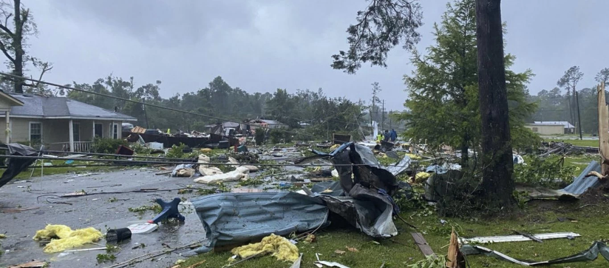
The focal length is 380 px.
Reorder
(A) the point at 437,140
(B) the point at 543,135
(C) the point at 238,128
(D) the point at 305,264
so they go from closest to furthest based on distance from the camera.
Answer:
1. (D) the point at 305,264
2. (A) the point at 437,140
3. (C) the point at 238,128
4. (B) the point at 543,135

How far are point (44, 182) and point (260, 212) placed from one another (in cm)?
1131

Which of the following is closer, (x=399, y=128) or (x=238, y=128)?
(x=399, y=128)

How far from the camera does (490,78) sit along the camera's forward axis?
7.30 m

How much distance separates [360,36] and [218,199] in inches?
277

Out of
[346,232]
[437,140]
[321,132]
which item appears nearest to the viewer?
[346,232]

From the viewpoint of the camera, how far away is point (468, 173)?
7.18 m

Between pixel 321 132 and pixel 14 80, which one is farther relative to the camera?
pixel 321 132

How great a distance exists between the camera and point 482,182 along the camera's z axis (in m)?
7.17

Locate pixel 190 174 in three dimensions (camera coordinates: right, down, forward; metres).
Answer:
(-4.47, 1.58, 14.85)

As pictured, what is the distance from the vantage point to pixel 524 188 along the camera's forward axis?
7969 millimetres

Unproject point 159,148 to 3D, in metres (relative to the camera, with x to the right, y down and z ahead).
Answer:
(-10.06, 0.98, 26.41)

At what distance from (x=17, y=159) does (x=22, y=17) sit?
28136 mm

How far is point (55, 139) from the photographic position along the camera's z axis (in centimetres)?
2266

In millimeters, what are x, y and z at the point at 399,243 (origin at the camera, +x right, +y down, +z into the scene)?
(1406, 1618, 5637)

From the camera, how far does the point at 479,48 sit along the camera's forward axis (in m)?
7.54

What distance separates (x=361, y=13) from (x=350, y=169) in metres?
5.09

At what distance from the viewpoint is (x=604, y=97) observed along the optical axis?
812cm

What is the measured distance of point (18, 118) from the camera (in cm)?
2011

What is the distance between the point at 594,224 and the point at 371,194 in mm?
3692

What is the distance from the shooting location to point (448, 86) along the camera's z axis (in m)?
12.2

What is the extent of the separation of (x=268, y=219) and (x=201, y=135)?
104ft

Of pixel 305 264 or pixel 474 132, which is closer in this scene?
pixel 305 264
